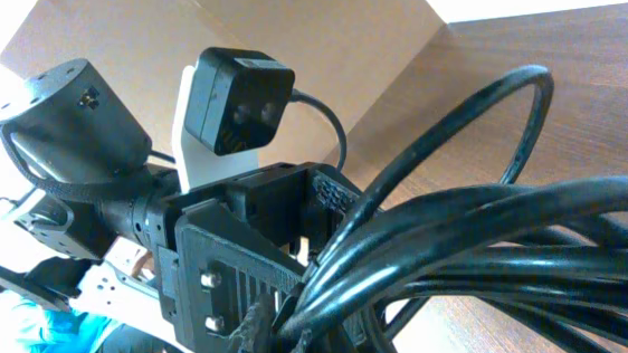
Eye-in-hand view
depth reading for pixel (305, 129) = 102.4 centimeters
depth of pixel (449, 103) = 75.1 centimeters
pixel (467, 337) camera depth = 42.0 centimeters
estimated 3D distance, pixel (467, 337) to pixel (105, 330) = 151.4 centimeters
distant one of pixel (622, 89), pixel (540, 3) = pixel (540, 3)
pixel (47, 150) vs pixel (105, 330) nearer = pixel (47, 150)
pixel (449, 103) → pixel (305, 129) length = 40.6 centimeters
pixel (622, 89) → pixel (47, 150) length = 61.5 centimeters
